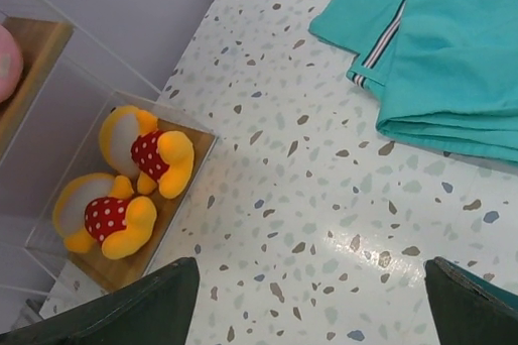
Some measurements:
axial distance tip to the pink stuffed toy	293 millimetres.
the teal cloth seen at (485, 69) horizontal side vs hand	Right.
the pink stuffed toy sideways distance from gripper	Left 311 millimetres.
